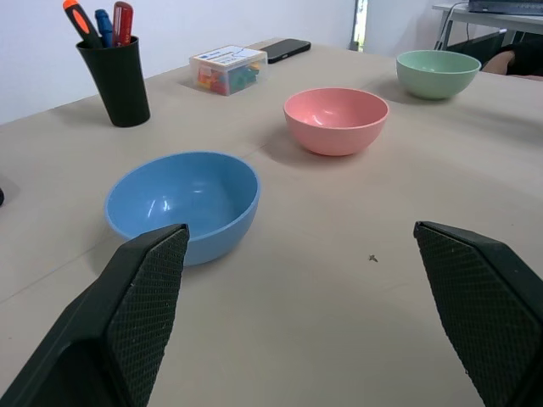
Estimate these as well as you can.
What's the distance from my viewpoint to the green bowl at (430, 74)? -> 50.6 centimetres.
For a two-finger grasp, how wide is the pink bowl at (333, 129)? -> 11.2 centimetres.
